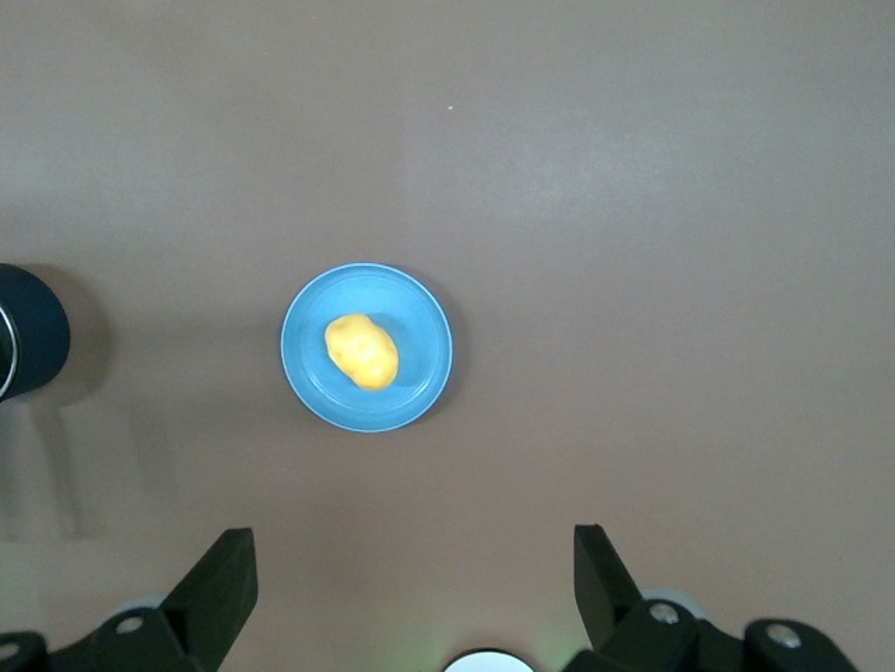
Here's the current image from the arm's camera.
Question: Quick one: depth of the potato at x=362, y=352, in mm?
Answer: Around 576 mm.

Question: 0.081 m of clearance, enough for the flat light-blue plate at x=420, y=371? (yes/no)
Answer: no

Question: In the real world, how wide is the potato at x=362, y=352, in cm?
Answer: About 6 cm across.

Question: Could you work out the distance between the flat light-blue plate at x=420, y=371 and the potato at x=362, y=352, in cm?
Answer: I'd say 8 cm.

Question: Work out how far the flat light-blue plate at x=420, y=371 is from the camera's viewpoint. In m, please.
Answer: Approximately 0.63 m.

